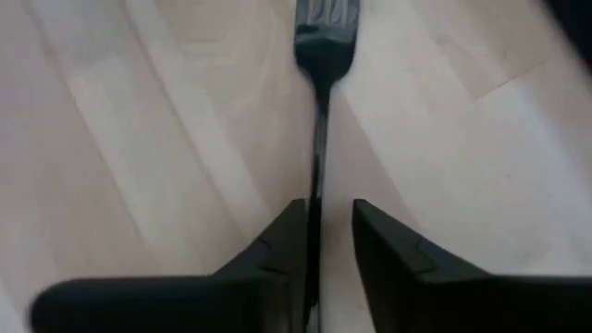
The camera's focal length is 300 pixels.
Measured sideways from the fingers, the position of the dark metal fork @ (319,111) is 1 mm to the left.
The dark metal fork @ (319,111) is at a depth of 118 mm.
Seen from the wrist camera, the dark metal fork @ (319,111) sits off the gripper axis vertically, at 34 mm up.
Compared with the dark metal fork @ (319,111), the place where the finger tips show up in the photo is lower.
